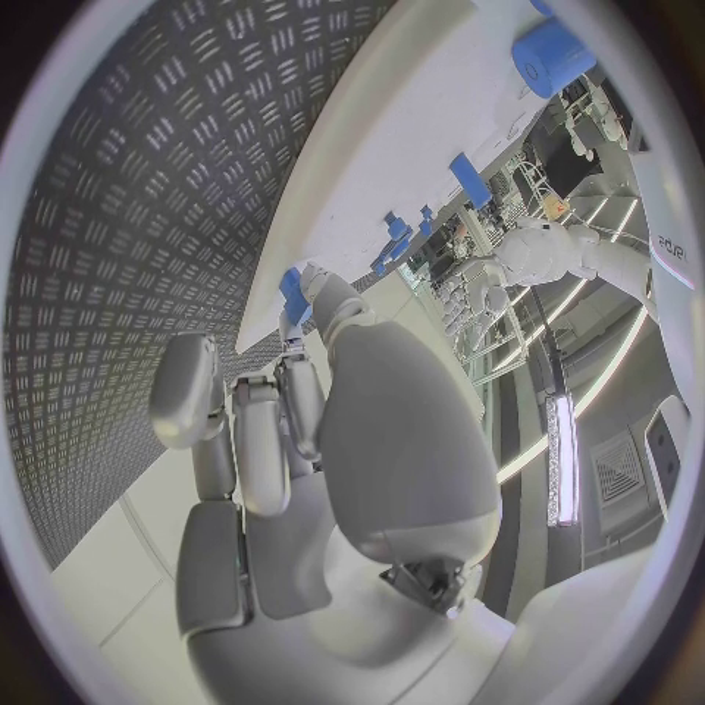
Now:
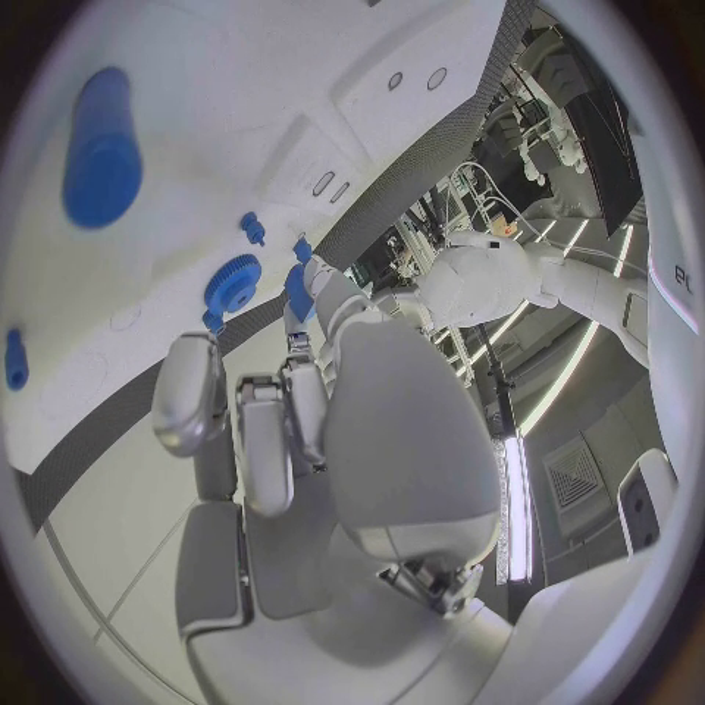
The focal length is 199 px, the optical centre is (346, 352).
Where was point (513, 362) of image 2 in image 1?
[567, 348]
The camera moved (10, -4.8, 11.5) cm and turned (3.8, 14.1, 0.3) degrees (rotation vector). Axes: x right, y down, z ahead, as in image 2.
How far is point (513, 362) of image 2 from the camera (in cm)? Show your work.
Match in image 1: (567, 348)
Lens distortion: too large to triangulate
Depth by eye ≈ 271.6 cm
